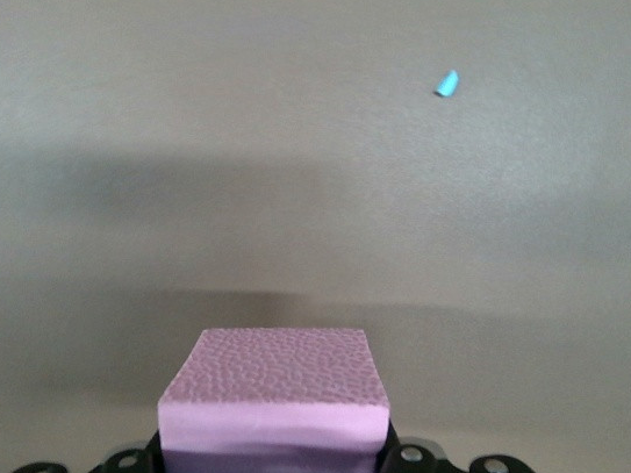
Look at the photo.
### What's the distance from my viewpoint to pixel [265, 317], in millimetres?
233 mm

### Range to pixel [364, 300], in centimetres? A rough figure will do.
23 cm

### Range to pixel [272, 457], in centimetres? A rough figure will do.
11 cm

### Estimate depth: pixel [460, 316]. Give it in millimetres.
233 mm

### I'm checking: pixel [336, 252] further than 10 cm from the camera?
yes

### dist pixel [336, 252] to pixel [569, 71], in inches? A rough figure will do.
6 in

